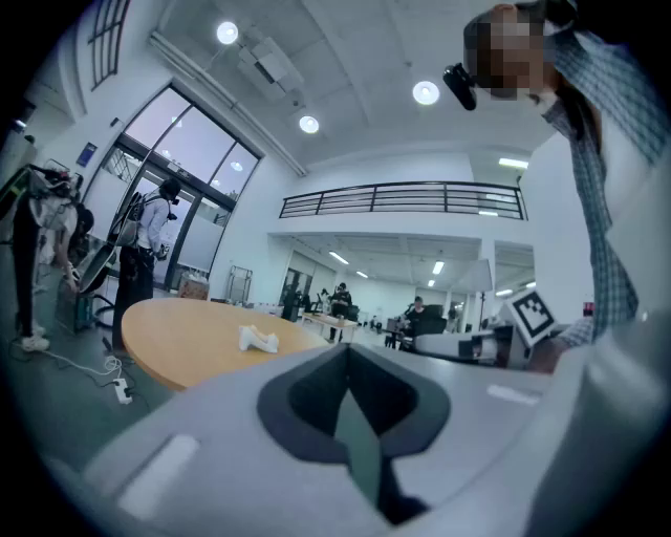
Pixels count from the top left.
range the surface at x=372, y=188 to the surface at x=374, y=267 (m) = 2.45
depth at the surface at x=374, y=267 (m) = 4.72
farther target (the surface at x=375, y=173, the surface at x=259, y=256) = surface at x=259, y=256
